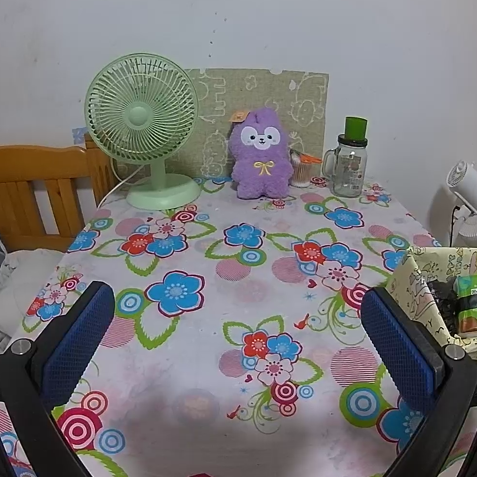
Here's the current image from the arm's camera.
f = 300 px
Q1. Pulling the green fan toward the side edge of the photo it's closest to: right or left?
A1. left

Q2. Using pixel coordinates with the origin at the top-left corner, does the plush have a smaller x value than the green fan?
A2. no

